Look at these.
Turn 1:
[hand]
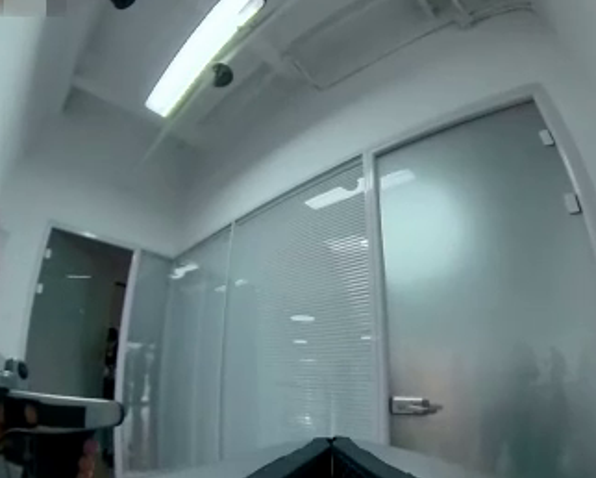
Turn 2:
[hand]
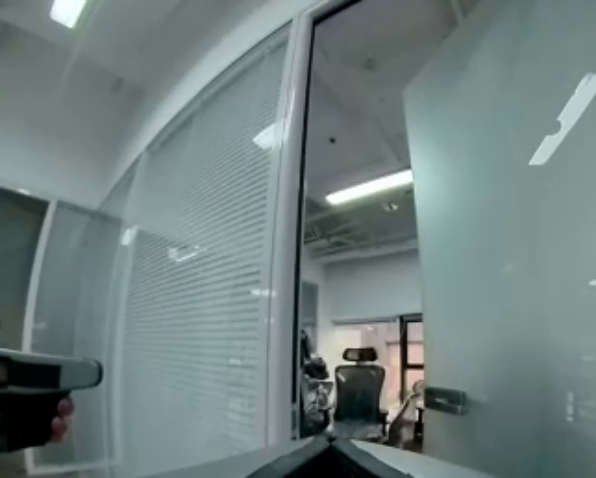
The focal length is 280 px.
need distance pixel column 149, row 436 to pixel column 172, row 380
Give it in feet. Approx. 1.0 feet
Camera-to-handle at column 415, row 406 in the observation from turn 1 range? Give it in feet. Approx. 2.9 feet
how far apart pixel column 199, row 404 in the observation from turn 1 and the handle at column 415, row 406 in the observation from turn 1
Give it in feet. Approx. 5.3 feet
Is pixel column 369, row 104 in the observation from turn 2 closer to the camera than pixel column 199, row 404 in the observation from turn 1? No
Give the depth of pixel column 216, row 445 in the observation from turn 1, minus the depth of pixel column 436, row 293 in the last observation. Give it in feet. 2.3 feet
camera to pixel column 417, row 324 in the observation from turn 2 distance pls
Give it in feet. Approx. 12.9 feet
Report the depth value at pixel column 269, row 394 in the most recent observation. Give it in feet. Approx. 1.6 feet
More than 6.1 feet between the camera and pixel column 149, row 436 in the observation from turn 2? No
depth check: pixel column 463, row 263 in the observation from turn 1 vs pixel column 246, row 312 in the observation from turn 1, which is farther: Pixel column 246, row 312 in the observation from turn 1
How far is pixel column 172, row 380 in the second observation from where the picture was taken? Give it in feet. Approx. 2.5 feet
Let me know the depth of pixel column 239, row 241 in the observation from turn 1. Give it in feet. Approx. 6.7 feet
